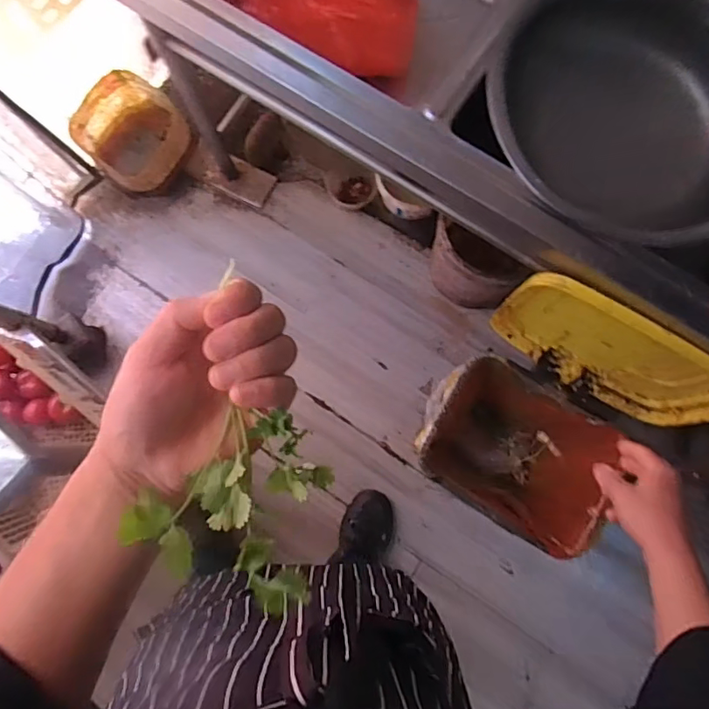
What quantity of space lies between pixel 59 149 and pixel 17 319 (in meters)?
0.523

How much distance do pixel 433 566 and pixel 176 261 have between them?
3.615 feet

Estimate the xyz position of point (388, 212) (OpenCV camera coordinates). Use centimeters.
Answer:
(9.6, -40.4, 146.7)

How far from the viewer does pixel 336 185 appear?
1496 mm

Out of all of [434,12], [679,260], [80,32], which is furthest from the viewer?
[80,32]

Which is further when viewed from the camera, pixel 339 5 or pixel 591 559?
pixel 591 559

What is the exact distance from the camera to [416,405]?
1.447m

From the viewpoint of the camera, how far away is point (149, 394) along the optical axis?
0.292 meters

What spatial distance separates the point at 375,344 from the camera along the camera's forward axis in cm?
144.5

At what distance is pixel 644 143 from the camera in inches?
33.19

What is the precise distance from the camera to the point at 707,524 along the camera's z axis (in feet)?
3.964

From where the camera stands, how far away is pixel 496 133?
0.714 meters

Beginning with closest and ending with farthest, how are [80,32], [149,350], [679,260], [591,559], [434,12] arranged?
[149,350] → [679,260] → [434,12] → [80,32] → [591,559]

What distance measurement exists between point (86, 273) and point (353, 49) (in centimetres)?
103.0

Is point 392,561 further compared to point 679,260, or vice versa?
point 392,561

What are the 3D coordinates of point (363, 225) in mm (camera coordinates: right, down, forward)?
(25, -372, 1490)

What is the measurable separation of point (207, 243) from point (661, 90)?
116.2 centimetres

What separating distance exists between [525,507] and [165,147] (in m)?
1.320

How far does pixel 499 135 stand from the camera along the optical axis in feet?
2.342

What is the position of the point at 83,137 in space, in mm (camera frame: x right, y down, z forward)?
(-738, -592, 1406)

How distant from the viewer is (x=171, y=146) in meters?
1.425

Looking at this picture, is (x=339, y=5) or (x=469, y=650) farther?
(x=469, y=650)

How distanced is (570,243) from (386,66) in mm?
443
